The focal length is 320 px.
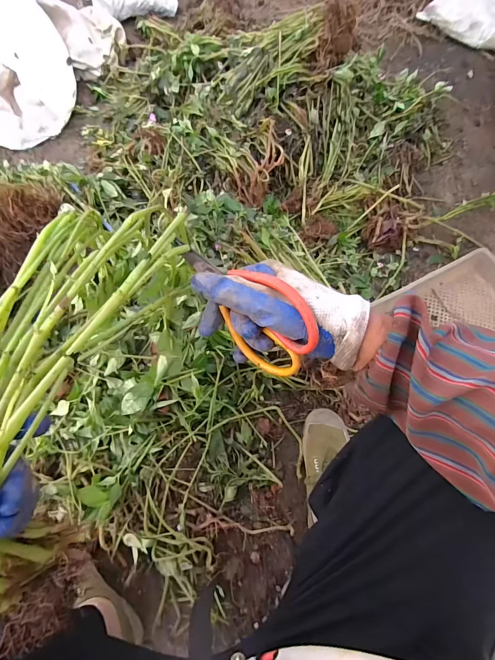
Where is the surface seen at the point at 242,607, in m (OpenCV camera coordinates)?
(-0.009, 0.479, 0.558)

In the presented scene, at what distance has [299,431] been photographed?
67.1 cm

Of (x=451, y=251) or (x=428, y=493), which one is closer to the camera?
(x=428, y=493)

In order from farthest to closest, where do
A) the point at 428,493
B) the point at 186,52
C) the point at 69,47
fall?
the point at 69,47
the point at 186,52
the point at 428,493

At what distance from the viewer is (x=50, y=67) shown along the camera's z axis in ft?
3.36

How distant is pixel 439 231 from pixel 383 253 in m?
0.22

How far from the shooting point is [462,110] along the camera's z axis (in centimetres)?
111.1

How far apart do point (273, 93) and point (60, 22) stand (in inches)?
31.74

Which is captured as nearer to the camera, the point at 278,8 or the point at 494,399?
the point at 494,399

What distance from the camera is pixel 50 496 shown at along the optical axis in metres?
0.60

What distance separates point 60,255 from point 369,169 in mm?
903

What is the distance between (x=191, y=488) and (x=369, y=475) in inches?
15.06

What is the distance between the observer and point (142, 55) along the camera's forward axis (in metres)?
1.08

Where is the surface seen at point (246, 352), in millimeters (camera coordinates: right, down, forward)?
(-1, 21, 297)

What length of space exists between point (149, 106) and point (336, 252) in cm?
78.7

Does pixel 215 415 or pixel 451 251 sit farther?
pixel 451 251

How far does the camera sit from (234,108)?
2.861 feet

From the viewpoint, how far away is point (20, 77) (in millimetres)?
1016

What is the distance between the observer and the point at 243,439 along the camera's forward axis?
0.64m

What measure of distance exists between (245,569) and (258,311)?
557mm

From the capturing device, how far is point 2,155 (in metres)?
0.99

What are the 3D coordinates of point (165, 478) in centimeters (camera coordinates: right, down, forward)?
(-15.3, 27.8, 60.4)

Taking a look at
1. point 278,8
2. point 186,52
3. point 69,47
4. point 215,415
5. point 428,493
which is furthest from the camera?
point 278,8
